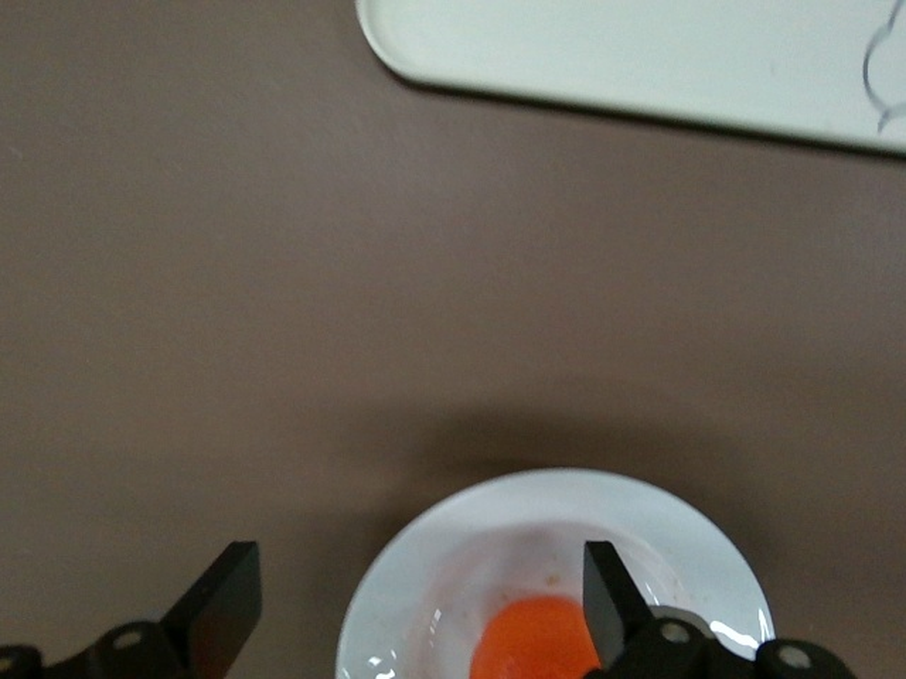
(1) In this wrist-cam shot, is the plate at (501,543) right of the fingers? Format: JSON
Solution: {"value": true}
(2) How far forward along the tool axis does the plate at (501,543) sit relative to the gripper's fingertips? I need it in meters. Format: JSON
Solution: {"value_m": 0.120}
